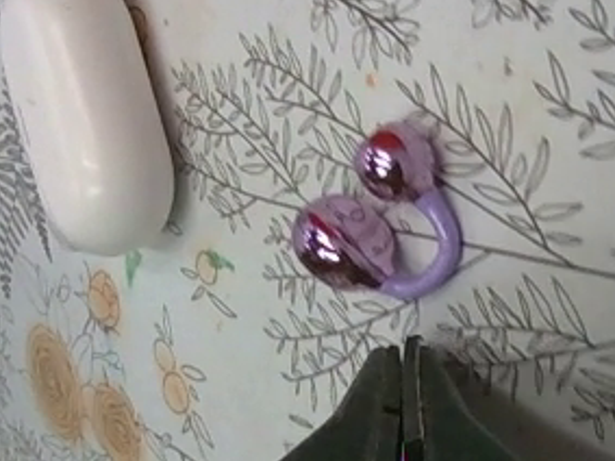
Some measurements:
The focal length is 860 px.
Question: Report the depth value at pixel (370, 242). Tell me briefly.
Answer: Somewhere near 14.2 cm.

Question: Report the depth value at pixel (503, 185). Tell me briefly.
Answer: Somewhere near 13.0 cm.

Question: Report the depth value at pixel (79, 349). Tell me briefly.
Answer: Somewhere near 26.8 cm.

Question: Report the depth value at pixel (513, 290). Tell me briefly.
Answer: Somewhere near 13.2 cm.

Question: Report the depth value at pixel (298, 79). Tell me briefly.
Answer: Somewhere near 16.4 cm.

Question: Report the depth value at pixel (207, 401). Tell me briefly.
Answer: Somewhere near 21.4 cm.

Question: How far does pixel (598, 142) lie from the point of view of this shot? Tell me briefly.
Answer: Depth: 11.6 cm.

